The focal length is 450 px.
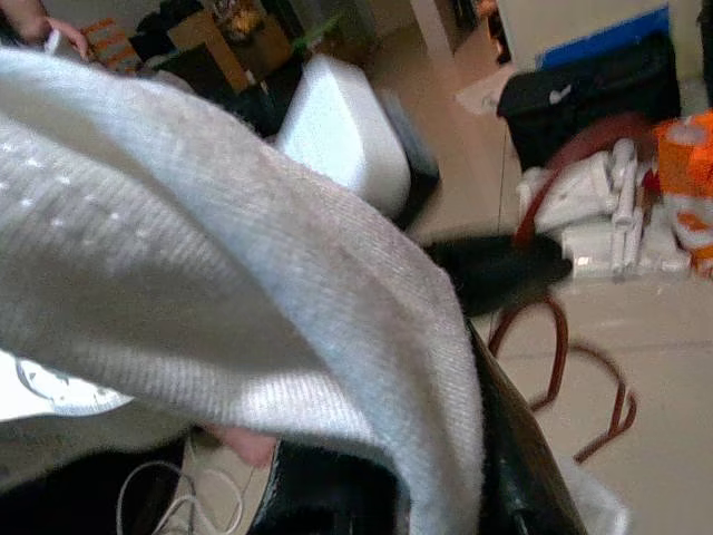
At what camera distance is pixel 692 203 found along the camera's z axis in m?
0.861

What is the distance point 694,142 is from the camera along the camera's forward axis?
0.836 m

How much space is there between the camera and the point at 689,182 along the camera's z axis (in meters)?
0.840

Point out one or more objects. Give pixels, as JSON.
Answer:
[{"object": "white cloth", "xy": [224, 279]}, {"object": "hanger", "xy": [562, 347]}]

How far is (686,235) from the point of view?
0.898 metres

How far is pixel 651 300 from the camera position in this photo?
36.35 inches

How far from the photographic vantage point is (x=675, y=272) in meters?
0.921
